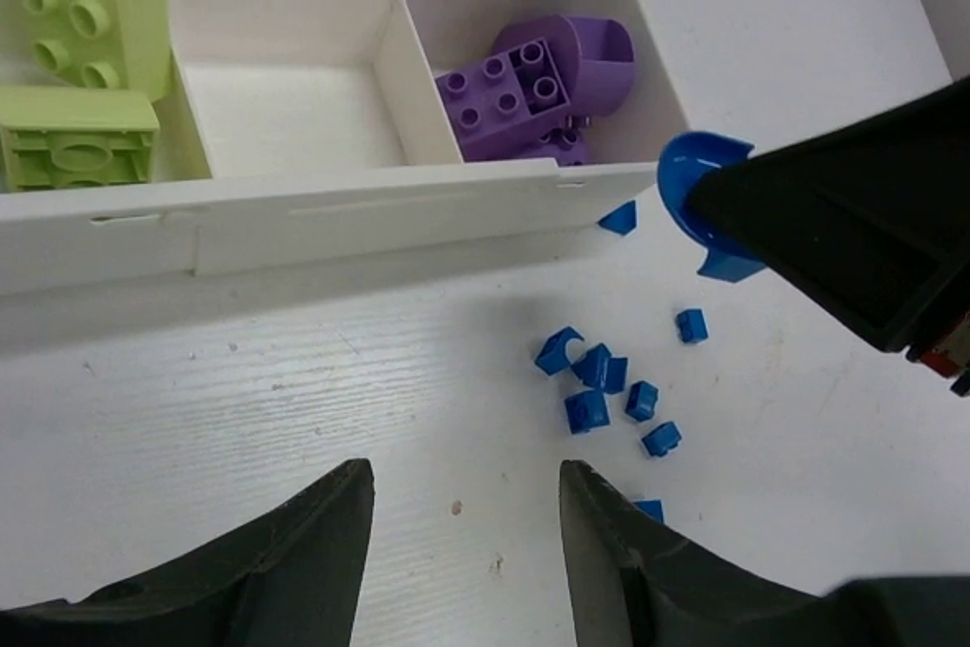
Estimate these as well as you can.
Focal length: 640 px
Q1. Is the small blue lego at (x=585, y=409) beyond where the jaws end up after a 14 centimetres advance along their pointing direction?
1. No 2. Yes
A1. 1.

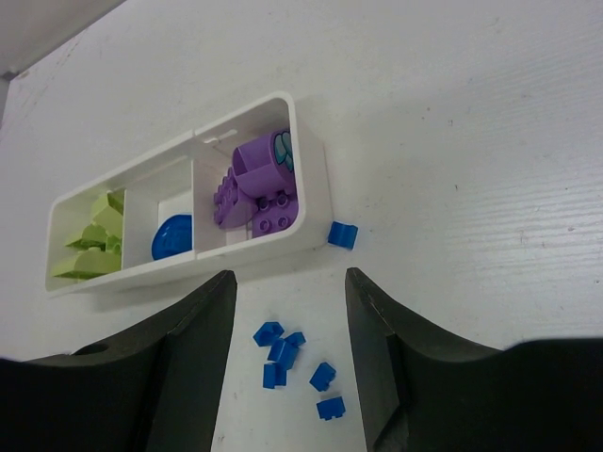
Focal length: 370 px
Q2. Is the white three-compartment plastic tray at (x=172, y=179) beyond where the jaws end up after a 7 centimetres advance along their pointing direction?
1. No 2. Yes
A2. 2.

